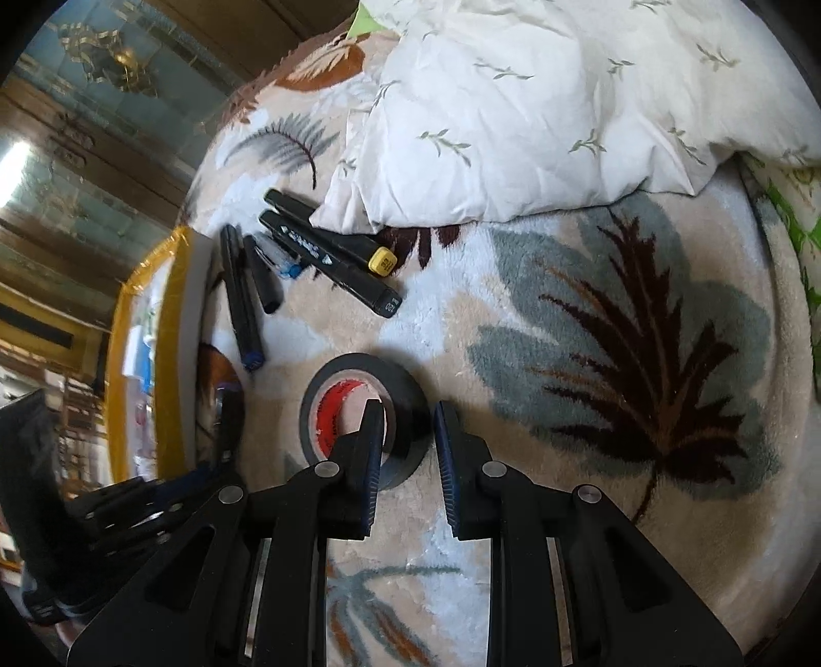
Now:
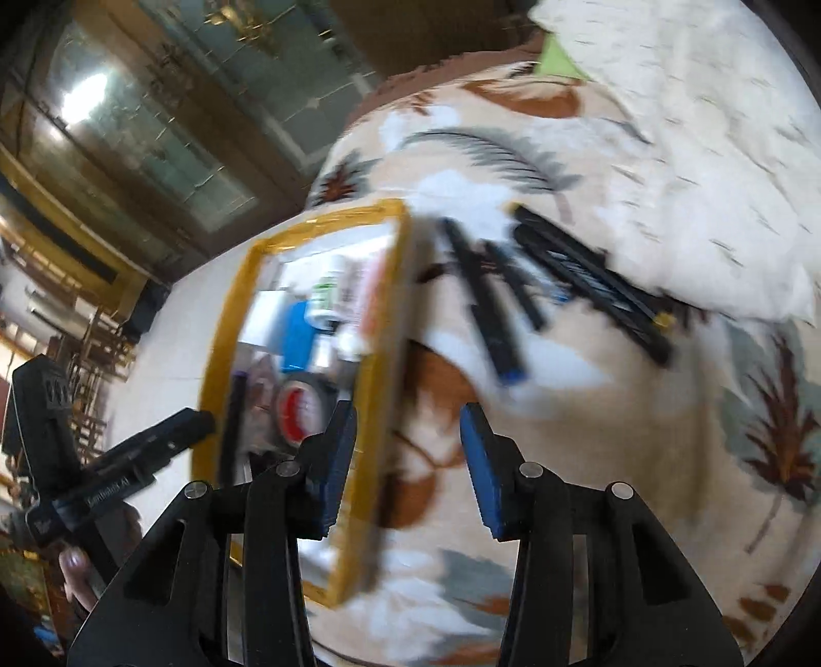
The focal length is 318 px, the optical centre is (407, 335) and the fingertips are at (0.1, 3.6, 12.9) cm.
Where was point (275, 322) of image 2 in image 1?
[137, 353]
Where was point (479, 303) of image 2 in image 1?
[232, 298]
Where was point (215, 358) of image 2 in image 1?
[109, 393]
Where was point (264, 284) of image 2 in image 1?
[133, 322]
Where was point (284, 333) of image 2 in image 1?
[144, 360]
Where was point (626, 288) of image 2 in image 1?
[339, 238]
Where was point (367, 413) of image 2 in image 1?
[158, 414]
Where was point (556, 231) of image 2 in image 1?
[290, 203]
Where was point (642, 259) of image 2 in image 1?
[337, 200]
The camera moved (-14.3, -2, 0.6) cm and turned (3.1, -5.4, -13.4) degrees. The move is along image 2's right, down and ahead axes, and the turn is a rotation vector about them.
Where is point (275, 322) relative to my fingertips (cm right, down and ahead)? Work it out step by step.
In image 1: (137, 353)
Lens distortion: too large to triangulate
Depth by eye ~ 26.4 cm
Right of the camera ~ -11.7 cm
Down from the camera ~ -1.1 cm
Offset = (right, down, depth) - fingertips = (-11.7, -1.1, 26.4) - (0.1, 3.6, 12.9) = (-11.8, -4.7, 13.5) cm
Would closing now pinch that exact spot? no
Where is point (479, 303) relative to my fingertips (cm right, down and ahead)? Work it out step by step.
In image 1: (232, 298)
Lens distortion: too large to triangulate
Depth by eye ~ 20.3 cm
Right of the camera = (x - centre x) * depth / focal length = (479 - 407) * 20.3 / 318 = 4.6 cm
Down from the camera = (y - centre y) * depth / focal length = (303 - 335) * 20.3 / 318 = -2.0 cm
Offset = (right, down, depth) - fingertips = (4.6, -2.0, 20.3) - (0.1, 3.6, 12.9) = (4.5, -5.6, 7.4) cm
Would closing now pinch that exact spot? no
